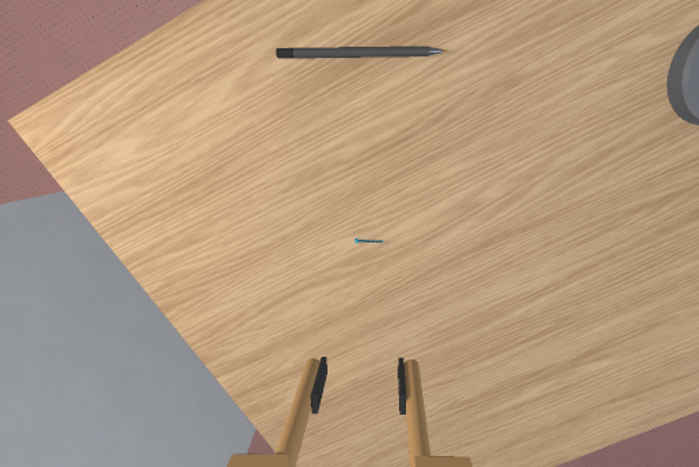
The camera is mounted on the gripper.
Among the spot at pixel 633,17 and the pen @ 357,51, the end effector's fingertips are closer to the pen @ 357,51.
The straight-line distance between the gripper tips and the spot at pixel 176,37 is 30.9 centimetres.
